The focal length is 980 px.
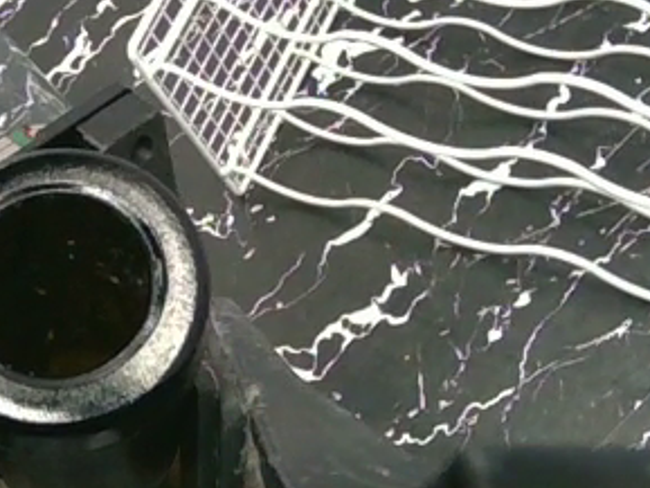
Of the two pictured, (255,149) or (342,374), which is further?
(255,149)

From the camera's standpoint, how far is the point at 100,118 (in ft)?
0.82

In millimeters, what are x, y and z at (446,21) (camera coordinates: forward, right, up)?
(581, 68, 129)

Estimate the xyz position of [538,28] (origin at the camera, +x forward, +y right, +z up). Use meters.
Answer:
(0.567, 0.115, 0.121)

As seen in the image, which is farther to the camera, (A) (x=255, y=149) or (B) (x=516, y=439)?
(A) (x=255, y=149)

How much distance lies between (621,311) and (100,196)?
1.363 ft

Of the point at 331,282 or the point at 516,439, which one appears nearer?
the point at 516,439

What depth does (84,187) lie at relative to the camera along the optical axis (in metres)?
0.10

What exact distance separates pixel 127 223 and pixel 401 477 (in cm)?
4.3

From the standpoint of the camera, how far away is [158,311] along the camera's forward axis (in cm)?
10.3

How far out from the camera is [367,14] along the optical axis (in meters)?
0.59

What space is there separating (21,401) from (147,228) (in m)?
0.02

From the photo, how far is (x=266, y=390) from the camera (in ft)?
0.34

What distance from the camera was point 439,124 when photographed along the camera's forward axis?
0.56 m

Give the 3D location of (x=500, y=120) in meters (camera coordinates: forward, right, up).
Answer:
(0.548, 0.091, 0.067)

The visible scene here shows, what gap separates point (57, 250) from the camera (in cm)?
11.2

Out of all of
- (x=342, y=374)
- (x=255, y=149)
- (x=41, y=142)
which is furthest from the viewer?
(x=255, y=149)

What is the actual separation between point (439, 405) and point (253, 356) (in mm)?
385

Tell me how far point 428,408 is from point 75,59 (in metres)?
0.34

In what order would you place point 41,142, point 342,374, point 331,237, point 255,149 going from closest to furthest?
point 41,142 → point 342,374 → point 331,237 → point 255,149

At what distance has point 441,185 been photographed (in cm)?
54.0

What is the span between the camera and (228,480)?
0.319 feet

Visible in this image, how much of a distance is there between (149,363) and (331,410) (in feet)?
0.06
